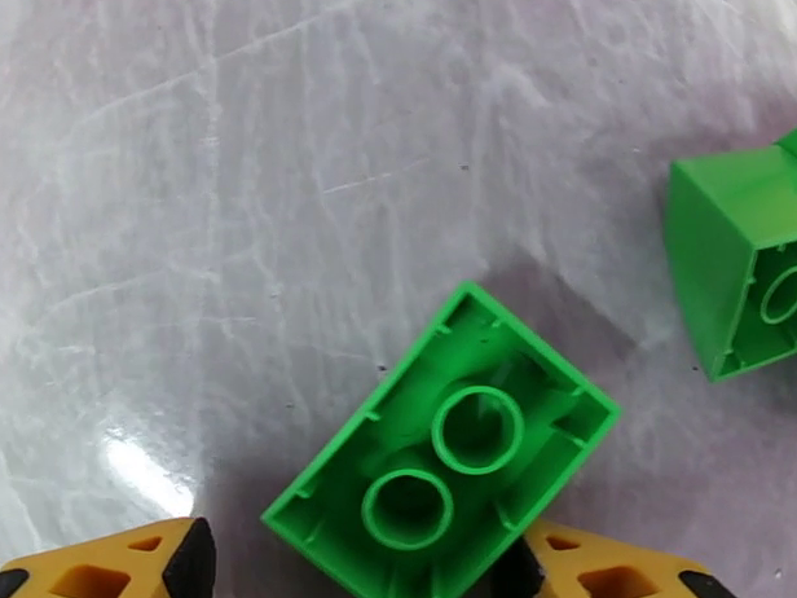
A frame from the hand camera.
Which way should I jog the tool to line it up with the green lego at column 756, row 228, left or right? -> right
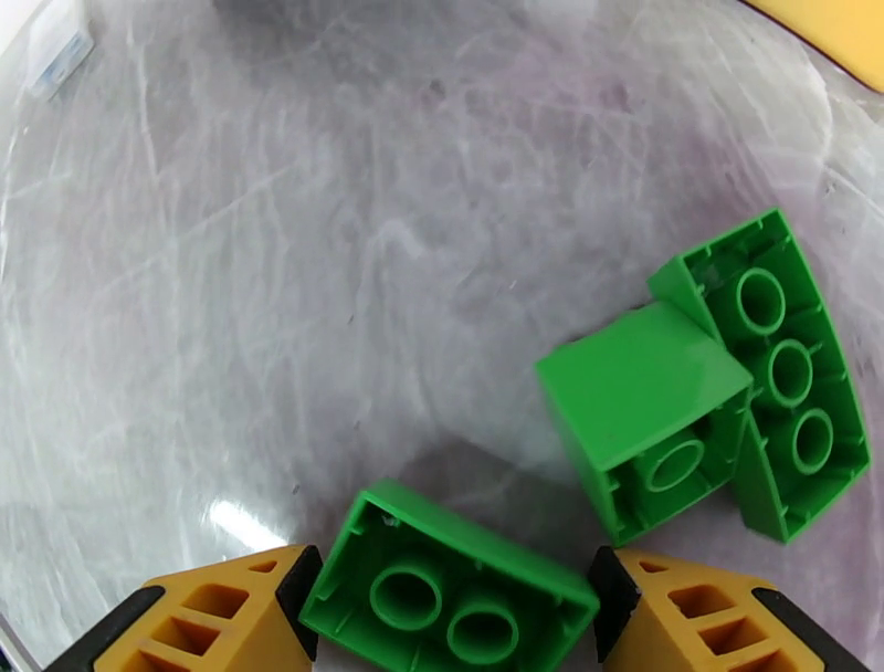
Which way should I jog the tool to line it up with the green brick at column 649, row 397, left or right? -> right
